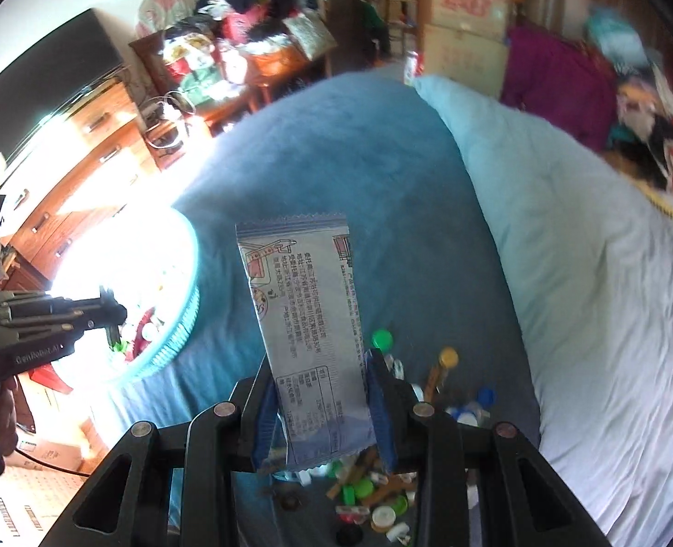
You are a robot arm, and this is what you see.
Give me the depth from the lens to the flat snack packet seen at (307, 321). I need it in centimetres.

9.9 centimetres.

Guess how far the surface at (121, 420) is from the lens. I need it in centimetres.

33.7 centimetres.

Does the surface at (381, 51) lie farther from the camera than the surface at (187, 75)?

Yes.

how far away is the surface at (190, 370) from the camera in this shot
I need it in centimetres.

39.0 centimetres.

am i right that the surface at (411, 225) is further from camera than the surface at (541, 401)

Yes.

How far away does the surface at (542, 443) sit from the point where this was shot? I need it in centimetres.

28.5 centimetres.

